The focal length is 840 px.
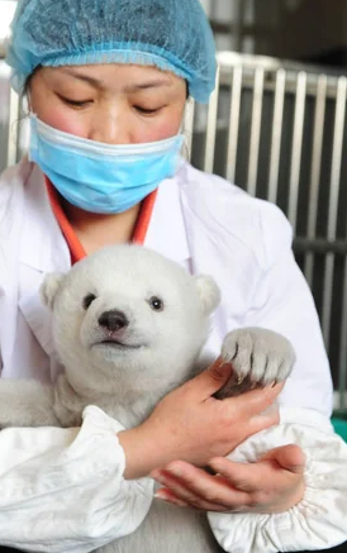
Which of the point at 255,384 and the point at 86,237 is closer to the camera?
the point at 255,384

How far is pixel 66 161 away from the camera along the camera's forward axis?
3.29ft

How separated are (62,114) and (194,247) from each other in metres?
0.25

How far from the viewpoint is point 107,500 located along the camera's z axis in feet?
2.74

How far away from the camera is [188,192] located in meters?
1.17

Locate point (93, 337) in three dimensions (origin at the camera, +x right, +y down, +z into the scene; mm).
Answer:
(-75, 57, 787)

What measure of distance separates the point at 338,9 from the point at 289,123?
173 cm

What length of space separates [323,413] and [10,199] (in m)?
0.49

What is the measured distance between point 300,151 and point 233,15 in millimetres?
1774

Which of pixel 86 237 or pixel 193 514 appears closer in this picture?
pixel 193 514

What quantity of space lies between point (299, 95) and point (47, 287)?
1.27 m

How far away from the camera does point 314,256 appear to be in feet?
7.10

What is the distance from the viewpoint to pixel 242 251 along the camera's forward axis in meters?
1.11

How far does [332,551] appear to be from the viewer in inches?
35.0

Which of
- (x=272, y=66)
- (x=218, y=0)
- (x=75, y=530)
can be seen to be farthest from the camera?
(x=218, y=0)

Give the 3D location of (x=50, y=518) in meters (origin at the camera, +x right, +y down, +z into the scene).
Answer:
(-0.12, 0.24, 0.85)

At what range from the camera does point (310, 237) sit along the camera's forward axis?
2100 mm

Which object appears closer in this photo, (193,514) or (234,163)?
(193,514)

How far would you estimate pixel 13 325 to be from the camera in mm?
1037

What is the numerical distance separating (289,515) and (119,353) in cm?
26

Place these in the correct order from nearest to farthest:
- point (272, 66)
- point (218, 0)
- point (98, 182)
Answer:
point (98, 182), point (272, 66), point (218, 0)

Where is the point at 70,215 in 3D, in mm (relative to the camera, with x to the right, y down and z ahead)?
(-139, -82, 1130)

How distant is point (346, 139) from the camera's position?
86.6 inches
